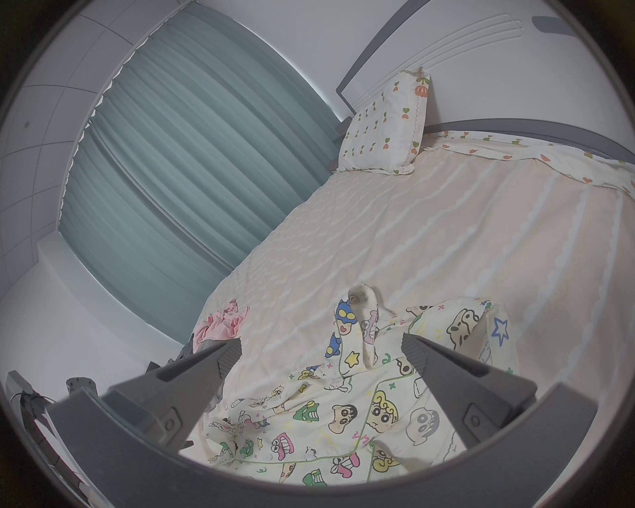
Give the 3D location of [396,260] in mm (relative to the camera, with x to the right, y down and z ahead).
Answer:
(145, 11, 295)

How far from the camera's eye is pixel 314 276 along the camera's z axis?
44.7cm

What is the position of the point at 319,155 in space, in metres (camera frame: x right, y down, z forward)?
(0.019, -0.864, 1.367)

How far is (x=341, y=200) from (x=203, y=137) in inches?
52.33

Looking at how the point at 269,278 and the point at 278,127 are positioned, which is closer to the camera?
the point at 269,278

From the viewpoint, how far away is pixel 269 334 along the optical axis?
40.8 centimetres

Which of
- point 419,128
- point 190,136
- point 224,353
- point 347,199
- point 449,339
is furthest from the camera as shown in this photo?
point 190,136

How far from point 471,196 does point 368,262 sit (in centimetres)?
25.2

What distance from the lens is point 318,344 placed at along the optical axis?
0.945 ft

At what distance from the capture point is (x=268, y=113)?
1.121m

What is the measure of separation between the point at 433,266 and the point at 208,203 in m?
1.641

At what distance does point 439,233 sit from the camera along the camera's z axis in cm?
26.1

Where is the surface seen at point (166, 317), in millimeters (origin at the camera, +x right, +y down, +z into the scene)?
(-1970, 819, 1708)

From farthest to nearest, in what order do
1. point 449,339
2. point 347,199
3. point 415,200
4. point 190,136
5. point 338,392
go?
point 190,136, point 347,199, point 415,200, point 338,392, point 449,339

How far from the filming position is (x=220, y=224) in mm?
1418

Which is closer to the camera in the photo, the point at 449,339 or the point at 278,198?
the point at 449,339

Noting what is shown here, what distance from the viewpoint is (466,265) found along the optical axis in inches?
7.59

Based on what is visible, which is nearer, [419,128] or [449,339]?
[449,339]

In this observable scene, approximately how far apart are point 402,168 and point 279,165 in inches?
44.36

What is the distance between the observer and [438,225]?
274mm

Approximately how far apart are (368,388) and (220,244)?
166.8 centimetres

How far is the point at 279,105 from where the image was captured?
1109 millimetres

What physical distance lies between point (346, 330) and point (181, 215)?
1.728 meters
